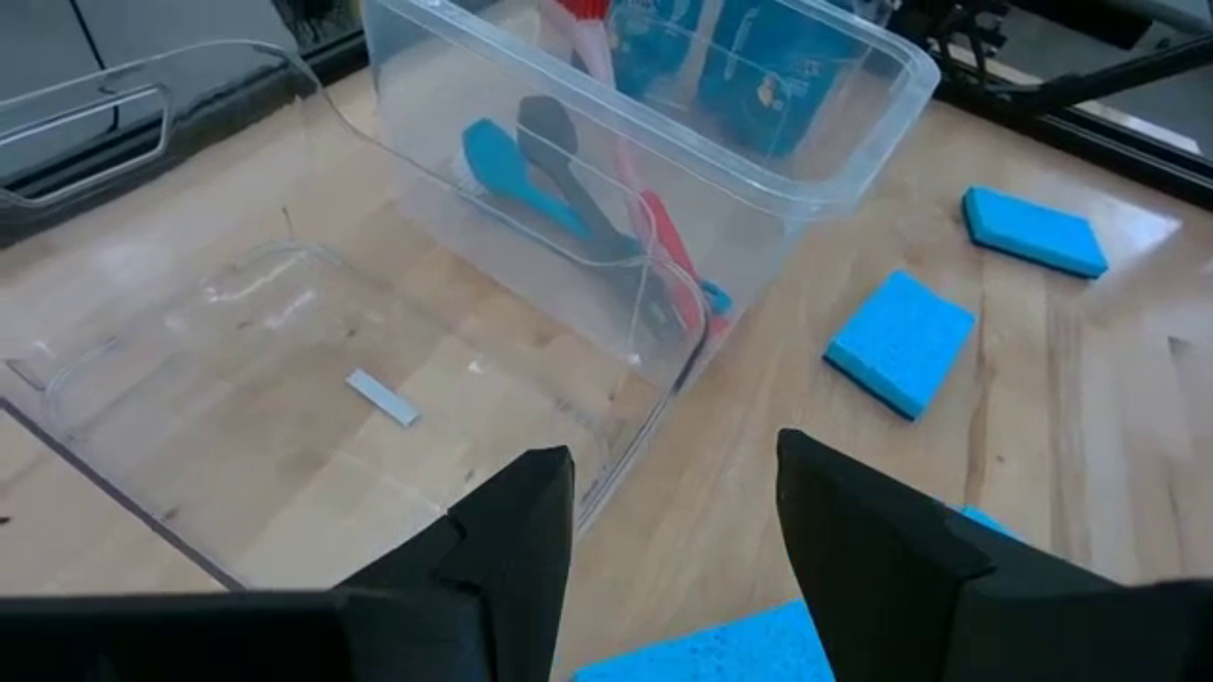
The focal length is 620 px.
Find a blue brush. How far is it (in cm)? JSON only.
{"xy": [495, 158], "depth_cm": 28.1}
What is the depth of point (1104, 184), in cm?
58.8
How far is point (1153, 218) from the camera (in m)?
0.566
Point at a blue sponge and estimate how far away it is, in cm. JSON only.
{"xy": [1047, 235], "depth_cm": 47.8}
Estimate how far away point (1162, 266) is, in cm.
51.4
